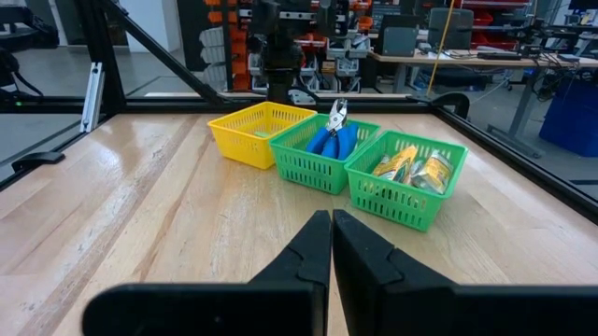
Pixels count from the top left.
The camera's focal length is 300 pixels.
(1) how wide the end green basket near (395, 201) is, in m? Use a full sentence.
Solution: To grasp the end green basket near (395, 201), the gripper must open about 0.116 meters.
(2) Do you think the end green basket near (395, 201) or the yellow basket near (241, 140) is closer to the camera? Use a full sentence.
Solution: Weighing the end green basket near (395, 201) against the yellow basket near (241, 140) for camera distance, the nearer is the end green basket.
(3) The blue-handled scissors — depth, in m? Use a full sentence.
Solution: The z-distance from the camera to the blue-handled scissors is 0.412 meters.
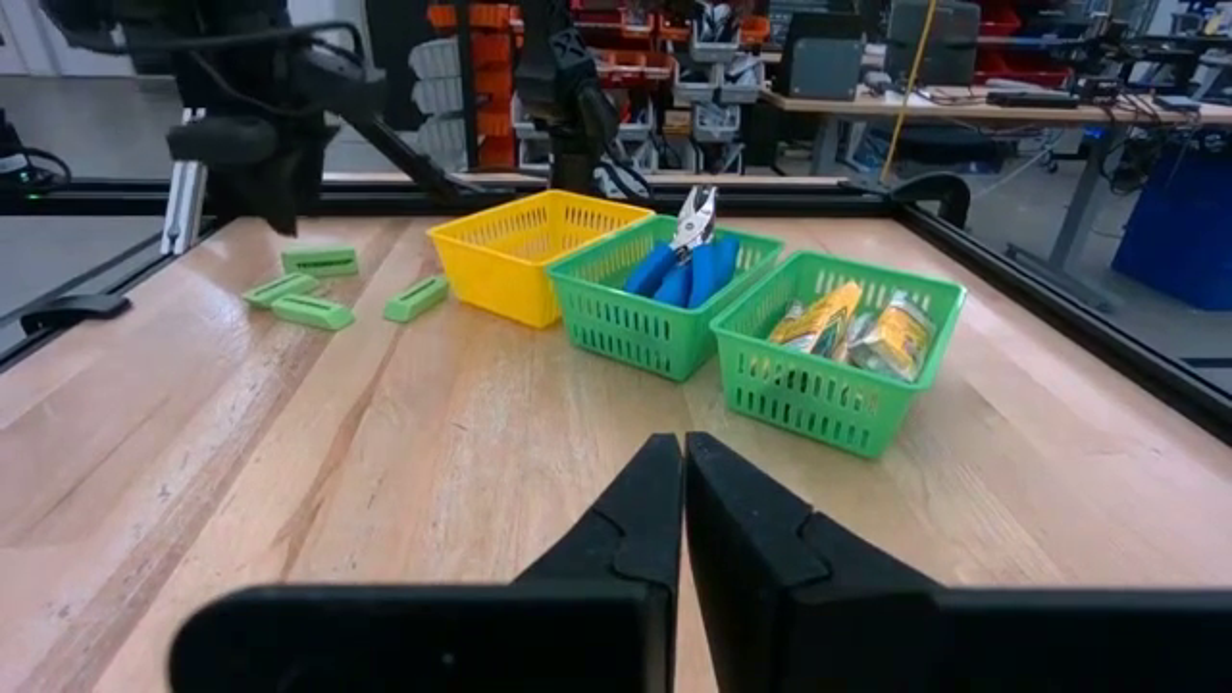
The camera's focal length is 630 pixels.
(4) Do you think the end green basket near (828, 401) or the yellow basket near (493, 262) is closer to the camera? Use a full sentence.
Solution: Weighing the end green basket near (828, 401) against the yellow basket near (493, 262) for camera distance, the nearer is the end green basket.
